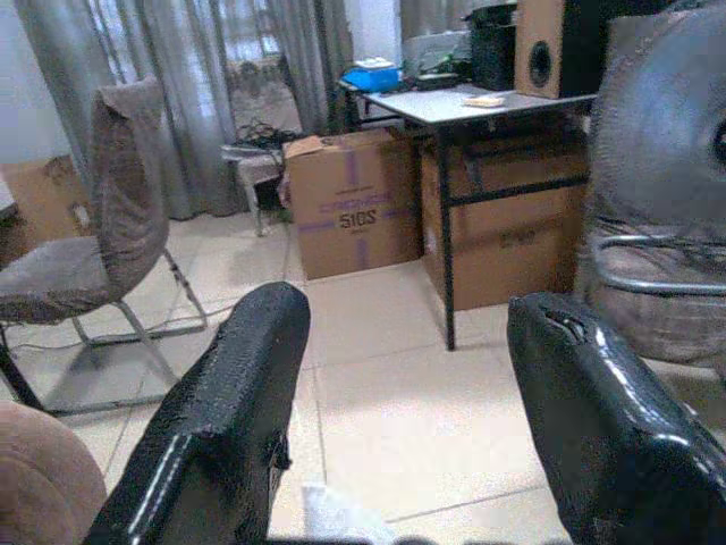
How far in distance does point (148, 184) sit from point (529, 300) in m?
1.301

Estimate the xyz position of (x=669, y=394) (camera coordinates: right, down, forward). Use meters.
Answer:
(0.042, 0.017, 0.064)

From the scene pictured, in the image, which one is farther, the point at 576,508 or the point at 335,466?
the point at 335,466

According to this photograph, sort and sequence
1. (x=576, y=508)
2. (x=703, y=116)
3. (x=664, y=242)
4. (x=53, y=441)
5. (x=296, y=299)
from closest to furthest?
(x=576, y=508) < (x=296, y=299) < (x=53, y=441) < (x=703, y=116) < (x=664, y=242)

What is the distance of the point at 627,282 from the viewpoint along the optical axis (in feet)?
2.861

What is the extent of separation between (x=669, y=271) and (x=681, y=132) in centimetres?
27.6

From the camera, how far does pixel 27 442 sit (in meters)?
0.570

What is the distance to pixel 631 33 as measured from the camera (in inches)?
39.70

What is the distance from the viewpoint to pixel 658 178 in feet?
2.722

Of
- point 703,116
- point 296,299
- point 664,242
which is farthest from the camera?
point 664,242

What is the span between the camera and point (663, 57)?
76.5 centimetres

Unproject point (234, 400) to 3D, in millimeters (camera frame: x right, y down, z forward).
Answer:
(-18, 17, 63)

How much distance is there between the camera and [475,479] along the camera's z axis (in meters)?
1.026

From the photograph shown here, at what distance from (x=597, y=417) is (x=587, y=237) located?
120.4cm

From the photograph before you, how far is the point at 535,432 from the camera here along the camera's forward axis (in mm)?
89

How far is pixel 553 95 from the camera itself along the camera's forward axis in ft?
3.805

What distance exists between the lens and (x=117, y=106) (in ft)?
3.405

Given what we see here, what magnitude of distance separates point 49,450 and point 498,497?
829 mm

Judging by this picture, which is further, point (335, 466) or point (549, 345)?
point (335, 466)

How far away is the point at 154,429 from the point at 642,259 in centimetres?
108.2

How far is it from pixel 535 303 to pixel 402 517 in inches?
40.10

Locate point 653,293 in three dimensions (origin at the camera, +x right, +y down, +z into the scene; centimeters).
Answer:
(53.3, 4.2, 85.6)
